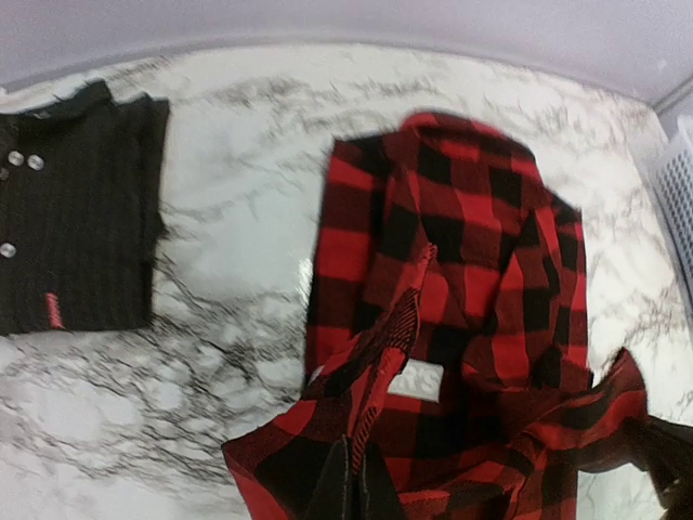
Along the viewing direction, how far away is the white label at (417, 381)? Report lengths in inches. 10.5
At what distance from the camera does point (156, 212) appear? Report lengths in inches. 10.0
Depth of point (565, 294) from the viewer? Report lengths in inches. 12.3
